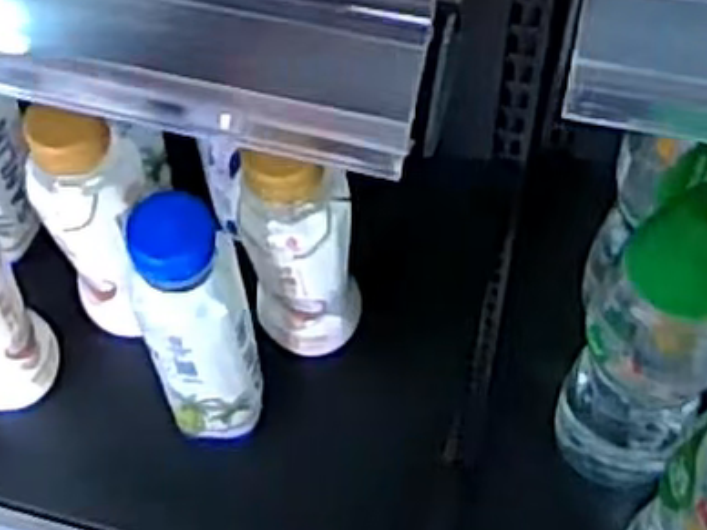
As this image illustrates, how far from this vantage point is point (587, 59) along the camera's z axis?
0.300 m

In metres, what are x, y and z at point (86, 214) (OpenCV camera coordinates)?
(-0.135, -0.025, 0.602)

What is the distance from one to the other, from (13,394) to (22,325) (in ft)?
0.172

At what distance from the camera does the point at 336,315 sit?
2.224 feet

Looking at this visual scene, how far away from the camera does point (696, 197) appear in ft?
1.575

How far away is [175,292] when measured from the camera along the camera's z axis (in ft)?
1.792

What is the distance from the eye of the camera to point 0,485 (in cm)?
74.5

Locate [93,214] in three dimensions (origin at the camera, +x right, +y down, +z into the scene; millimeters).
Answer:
(-132, -25, 602)

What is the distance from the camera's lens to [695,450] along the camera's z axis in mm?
491

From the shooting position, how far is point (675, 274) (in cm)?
49.8

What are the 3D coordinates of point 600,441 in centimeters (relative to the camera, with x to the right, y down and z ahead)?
(13.0, 9.4, 62.6)

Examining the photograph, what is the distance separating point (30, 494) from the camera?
747 millimetres

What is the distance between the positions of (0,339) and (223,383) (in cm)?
12.6

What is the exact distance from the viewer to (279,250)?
599 mm
